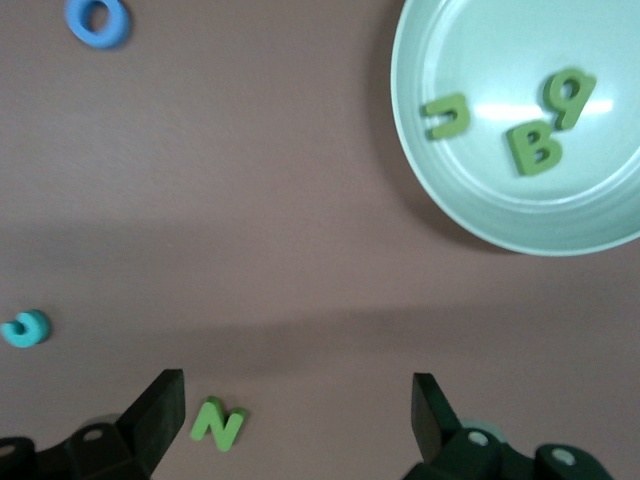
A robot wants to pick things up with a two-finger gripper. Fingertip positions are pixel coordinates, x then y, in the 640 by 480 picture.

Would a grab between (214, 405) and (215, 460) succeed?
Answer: No

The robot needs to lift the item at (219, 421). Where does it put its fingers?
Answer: [[185, 407], [253, 434]]

